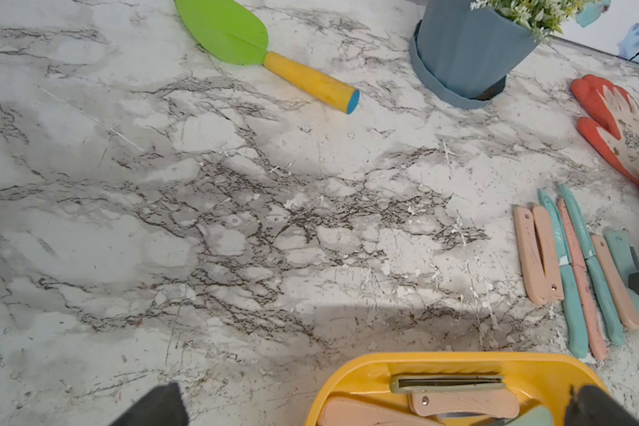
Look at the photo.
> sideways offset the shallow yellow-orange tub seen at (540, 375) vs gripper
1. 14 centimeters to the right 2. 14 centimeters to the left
1
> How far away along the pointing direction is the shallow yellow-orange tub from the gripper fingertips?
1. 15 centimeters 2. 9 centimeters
1
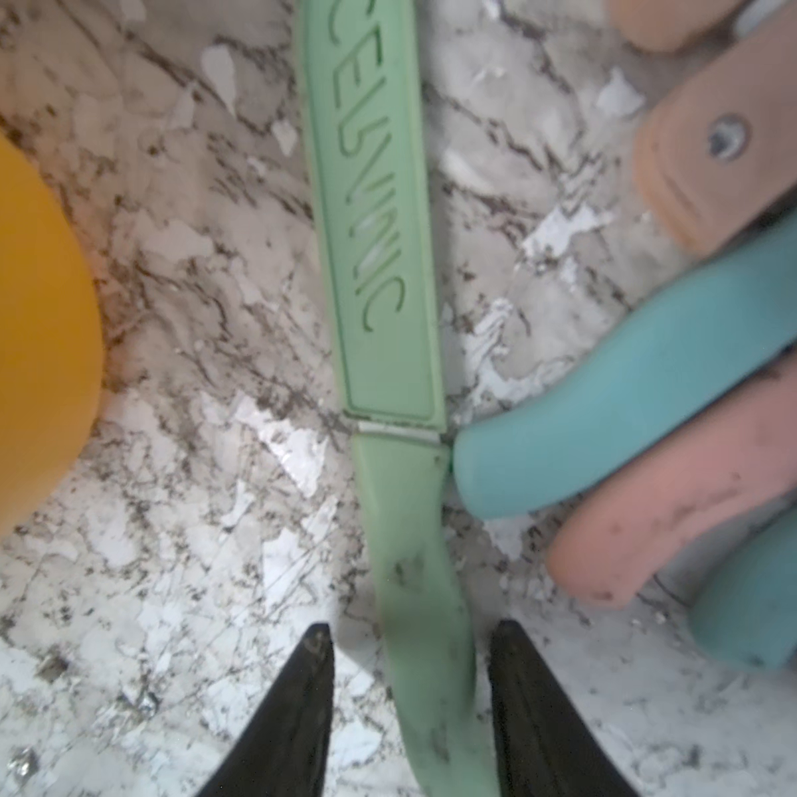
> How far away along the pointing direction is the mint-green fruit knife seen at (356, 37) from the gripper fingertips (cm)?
2 centimeters.
